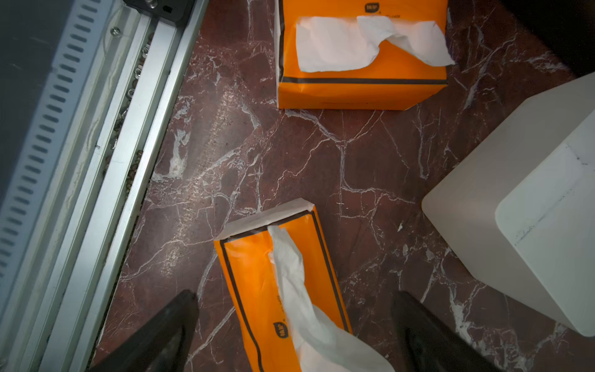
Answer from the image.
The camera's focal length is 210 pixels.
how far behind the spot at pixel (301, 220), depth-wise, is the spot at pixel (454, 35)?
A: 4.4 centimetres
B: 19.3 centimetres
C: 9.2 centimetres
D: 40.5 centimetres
C
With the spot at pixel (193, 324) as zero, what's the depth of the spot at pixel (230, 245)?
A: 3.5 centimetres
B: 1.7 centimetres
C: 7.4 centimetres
C
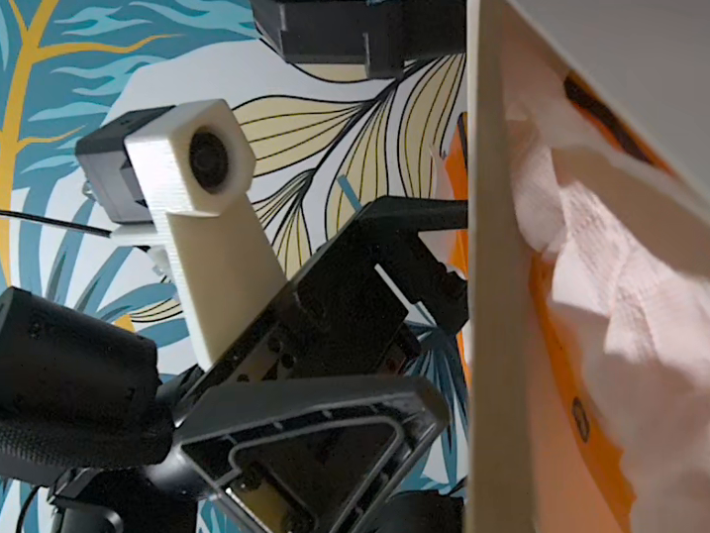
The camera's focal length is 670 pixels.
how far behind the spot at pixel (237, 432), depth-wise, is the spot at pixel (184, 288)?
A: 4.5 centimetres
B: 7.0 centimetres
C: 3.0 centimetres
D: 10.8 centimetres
A
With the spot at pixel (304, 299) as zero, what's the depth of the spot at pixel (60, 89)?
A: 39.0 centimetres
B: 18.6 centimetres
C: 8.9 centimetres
A
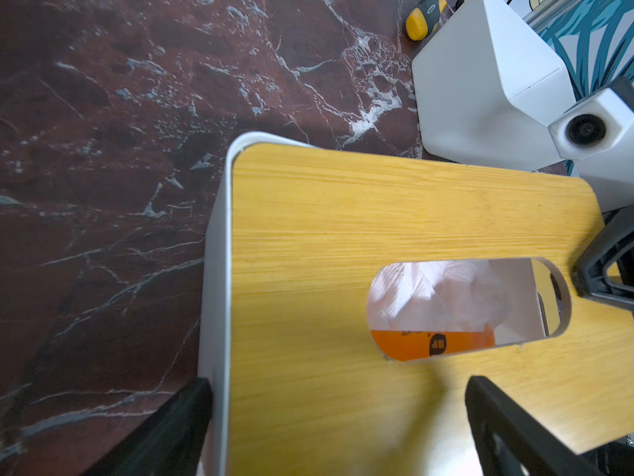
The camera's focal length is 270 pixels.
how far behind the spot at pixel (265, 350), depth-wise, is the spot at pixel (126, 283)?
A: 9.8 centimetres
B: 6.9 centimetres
B
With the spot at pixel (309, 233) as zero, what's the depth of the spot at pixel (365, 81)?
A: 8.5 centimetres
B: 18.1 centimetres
B
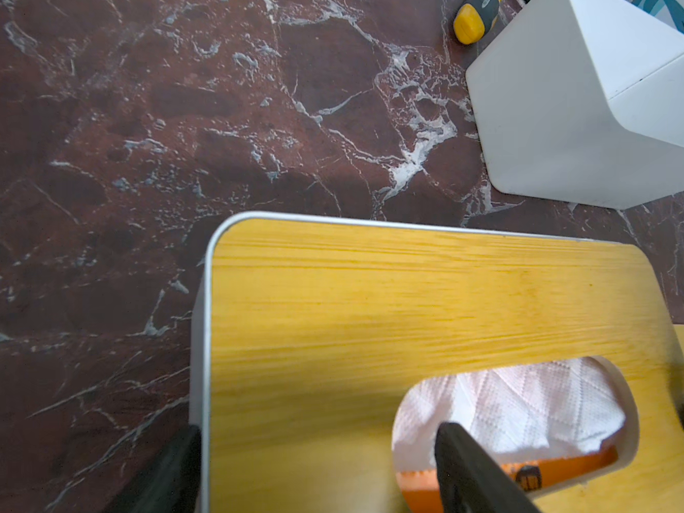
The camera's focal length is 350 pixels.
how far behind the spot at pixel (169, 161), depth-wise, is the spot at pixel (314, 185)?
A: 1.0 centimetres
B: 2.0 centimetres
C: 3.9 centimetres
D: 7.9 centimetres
C
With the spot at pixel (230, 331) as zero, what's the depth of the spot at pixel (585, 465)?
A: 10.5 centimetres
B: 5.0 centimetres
B
